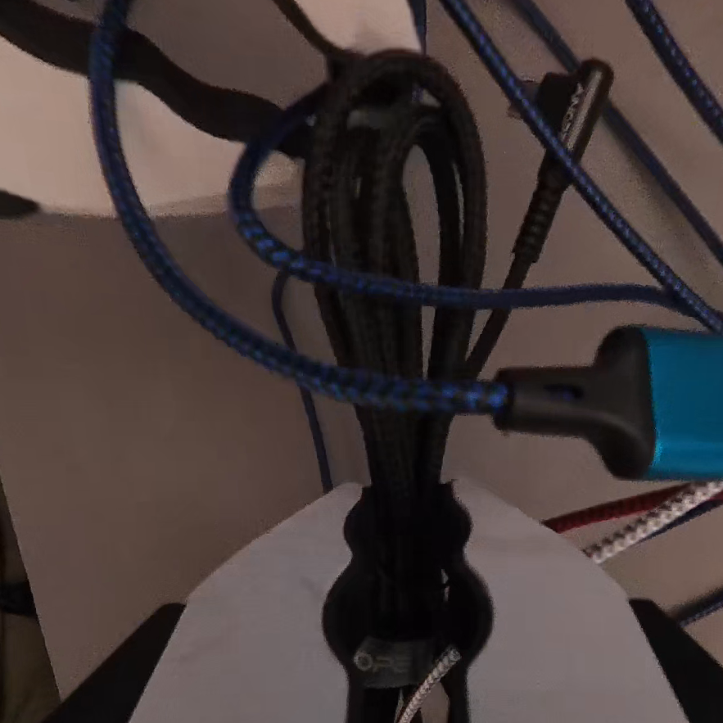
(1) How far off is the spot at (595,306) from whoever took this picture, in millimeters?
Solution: 209 mm.
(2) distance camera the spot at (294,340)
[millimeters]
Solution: It's roughly 267 mm from the lens.
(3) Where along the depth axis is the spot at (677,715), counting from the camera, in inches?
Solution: The spot at (677,715) sits about 2.6 in away.
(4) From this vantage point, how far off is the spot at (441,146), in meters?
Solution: Approximately 0.119 m.
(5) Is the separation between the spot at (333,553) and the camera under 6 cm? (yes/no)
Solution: no
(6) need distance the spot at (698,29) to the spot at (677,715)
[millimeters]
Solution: roughly 201 mm
